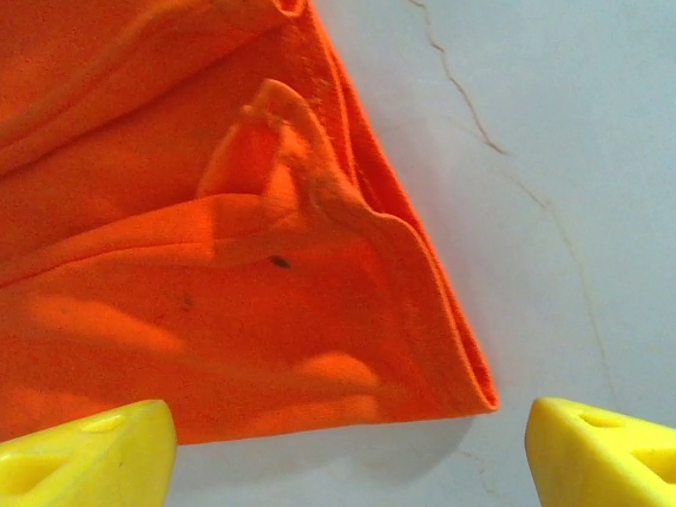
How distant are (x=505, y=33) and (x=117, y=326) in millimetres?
176

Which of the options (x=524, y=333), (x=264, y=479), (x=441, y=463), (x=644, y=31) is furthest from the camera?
(x=264, y=479)

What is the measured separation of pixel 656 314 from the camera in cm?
13.2

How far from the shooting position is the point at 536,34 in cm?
12.5

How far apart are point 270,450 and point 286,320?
0.07m

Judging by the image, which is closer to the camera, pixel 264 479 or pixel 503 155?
pixel 503 155

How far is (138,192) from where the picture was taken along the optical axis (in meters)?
0.18

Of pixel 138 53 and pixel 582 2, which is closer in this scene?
pixel 582 2

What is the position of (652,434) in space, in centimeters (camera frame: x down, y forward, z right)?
(2.9, 7.3, 5.0)

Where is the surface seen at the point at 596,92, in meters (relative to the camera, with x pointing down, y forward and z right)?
(-0.044, 0.123, 0.070)

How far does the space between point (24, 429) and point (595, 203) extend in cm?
27.4

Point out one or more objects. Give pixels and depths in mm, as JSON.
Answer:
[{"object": "orange shirt", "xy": [199, 264], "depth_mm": 164}, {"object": "desk", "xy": [577, 123], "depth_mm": 127}]

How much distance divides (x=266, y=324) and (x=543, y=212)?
0.10m

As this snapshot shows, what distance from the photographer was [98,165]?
18.0 cm

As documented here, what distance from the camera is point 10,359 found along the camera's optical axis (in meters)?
0.23

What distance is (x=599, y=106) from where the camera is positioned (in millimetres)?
124

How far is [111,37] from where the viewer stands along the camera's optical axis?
0.537ft

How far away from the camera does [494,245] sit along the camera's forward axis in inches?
5.66
